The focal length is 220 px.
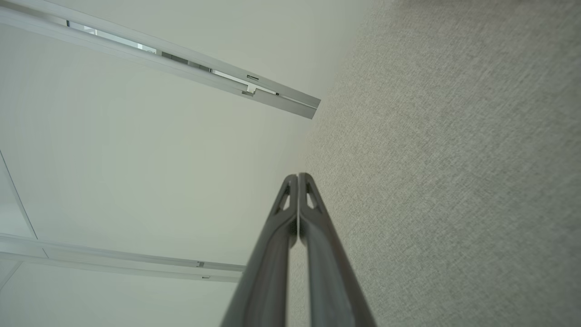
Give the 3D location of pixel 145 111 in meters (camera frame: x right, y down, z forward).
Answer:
(-0.469, -0.163, 0.722)

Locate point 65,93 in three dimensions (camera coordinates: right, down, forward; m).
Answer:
(-0.684, -0.210, 0.656)

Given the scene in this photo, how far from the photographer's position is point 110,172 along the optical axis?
0.84m

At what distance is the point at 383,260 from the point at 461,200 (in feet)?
0.26

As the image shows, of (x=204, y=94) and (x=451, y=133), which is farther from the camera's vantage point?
(x=204, y=94)

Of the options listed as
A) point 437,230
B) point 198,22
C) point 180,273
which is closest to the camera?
point 437,230

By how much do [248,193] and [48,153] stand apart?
731mm

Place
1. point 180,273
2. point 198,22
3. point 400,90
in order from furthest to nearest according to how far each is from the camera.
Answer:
point 180,273, point 198,22, point 400,90

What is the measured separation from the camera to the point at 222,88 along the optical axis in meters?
0.70

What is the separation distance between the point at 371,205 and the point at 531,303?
0.391ft

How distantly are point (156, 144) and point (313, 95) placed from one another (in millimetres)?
576

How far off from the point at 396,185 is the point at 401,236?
4.1 cm

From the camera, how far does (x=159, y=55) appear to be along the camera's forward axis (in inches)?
25.00

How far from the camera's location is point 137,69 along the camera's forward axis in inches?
25.42

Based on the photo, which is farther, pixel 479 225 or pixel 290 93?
pixel 290 93

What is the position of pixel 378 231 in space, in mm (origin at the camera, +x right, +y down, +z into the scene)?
(78, 61, 194)

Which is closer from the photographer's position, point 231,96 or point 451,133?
point 451,133

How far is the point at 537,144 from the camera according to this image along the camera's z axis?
0.11 metres

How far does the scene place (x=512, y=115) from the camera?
4.81 inches

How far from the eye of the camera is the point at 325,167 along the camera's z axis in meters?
0.31

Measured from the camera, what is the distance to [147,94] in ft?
2.26

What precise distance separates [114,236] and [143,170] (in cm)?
45.0

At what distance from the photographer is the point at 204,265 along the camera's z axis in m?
1.21
